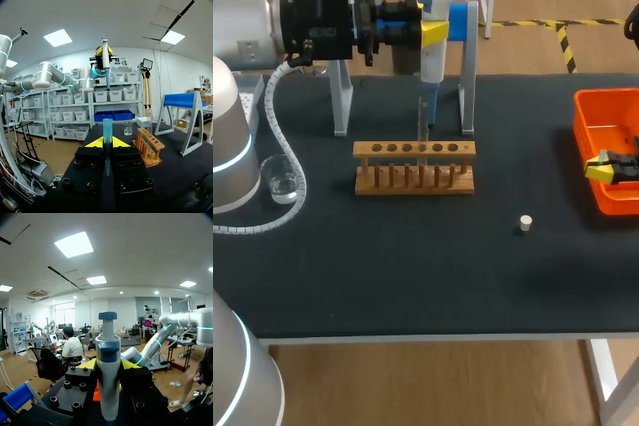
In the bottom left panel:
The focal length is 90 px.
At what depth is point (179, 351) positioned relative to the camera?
2.583 metres

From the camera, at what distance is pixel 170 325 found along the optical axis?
1.890 feet

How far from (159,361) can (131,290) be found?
3.186m

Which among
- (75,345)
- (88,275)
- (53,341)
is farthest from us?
(88,275)

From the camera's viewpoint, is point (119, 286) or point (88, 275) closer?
point (88, 275)

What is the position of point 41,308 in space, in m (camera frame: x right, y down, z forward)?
(-4.018, -0.749, 4.807)

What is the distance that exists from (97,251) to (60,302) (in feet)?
15.098

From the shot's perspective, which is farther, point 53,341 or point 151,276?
point 151,276

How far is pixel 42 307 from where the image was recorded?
4.933 metres

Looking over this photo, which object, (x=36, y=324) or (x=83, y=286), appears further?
(x=83, y=286)

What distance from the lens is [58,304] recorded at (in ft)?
18.357

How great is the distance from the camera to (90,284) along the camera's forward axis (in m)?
3.487

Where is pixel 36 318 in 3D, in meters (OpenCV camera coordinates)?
(-4.024, -0.092, 4.389)

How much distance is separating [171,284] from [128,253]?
267.0cm

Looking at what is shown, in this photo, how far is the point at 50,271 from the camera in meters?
1.947

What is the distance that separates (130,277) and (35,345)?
17.875ft

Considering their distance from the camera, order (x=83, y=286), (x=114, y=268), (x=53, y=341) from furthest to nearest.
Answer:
1. (x=83, y=286)
2. (x=114, y=268)
3. (x=53, y=341)

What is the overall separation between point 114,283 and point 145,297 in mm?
2716

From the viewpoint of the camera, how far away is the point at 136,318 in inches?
206.88

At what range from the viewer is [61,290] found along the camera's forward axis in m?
3.599

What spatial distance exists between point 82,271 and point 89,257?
686 mm

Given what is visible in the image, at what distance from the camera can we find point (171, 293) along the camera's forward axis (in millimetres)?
3961

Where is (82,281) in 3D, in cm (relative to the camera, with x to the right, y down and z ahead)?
(-83.1, -133.7, 305.2)
